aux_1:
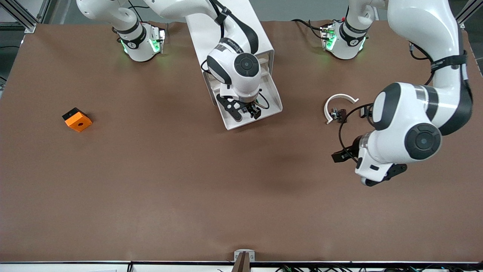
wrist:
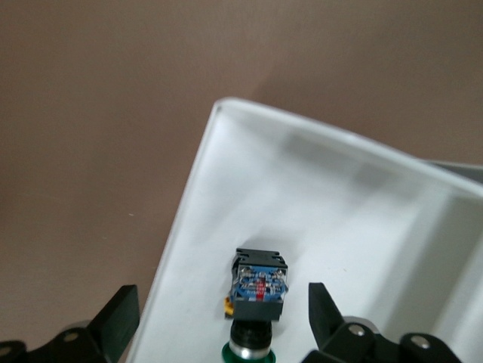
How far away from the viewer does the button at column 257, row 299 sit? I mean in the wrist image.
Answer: 22.0 cm
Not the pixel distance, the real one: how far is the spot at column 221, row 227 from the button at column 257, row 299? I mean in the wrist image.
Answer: 7.3 cm
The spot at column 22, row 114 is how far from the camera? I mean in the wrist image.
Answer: 25.8 cm
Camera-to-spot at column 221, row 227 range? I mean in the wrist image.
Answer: 26.6 cm
